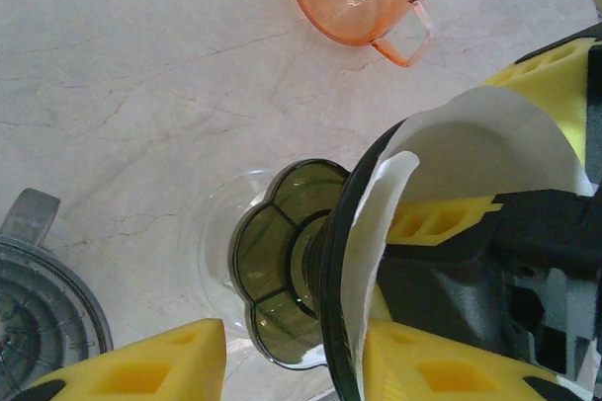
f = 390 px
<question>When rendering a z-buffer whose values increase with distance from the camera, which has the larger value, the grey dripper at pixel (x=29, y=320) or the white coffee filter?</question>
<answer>the grey dripper</answer>
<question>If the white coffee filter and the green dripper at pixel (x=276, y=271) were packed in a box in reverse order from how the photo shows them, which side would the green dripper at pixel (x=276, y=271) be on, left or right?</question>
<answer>right</answer>
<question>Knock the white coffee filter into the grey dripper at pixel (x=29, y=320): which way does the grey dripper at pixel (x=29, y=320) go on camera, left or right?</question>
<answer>left</answer>
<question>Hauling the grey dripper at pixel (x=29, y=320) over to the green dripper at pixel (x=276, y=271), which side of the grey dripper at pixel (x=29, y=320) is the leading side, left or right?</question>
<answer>right</answer>
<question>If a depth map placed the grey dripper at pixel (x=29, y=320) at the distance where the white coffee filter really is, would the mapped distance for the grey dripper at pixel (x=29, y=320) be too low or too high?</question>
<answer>too low</answer>
